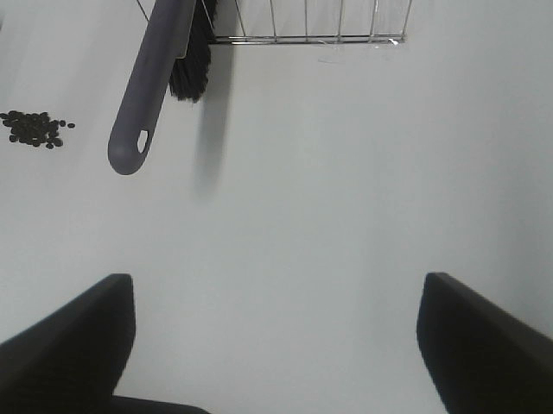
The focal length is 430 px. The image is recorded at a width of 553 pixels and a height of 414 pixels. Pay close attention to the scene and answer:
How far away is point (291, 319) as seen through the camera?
431 millimetres

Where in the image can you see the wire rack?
(302, 36)

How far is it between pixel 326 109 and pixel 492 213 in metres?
0.206

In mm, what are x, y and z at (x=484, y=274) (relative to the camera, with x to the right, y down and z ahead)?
(203, 81, 426)

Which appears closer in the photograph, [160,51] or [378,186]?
[160,51]

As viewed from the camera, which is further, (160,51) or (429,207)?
(429,207)

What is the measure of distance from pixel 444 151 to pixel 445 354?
0.393 m

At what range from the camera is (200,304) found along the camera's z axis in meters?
0.444

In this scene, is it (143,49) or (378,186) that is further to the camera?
(378,186)

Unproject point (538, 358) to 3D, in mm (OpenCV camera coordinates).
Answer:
(46, 29, 77)

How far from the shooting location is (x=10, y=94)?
53.6 cm

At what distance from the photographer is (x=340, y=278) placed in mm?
437

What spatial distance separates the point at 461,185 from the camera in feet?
1.481

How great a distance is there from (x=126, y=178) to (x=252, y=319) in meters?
0.212

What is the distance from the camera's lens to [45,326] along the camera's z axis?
87mm

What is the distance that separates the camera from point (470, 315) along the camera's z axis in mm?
94

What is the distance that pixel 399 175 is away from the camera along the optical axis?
0.461 meters

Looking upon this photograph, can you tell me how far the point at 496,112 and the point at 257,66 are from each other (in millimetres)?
270
